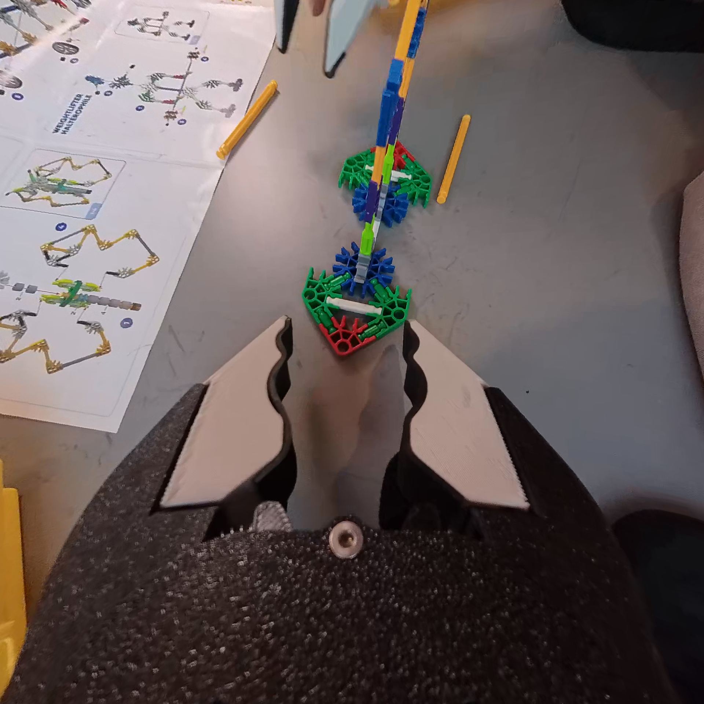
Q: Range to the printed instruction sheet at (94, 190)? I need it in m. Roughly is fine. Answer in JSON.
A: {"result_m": 0.20}
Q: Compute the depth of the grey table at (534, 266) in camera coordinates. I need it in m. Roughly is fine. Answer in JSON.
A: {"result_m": 0.19}
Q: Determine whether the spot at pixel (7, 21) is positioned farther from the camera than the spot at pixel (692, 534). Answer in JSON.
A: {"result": true}
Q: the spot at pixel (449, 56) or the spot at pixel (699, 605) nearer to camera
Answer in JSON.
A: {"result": "spot at pixel (699, 605)"}
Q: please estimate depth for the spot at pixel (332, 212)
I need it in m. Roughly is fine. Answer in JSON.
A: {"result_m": 0.20}
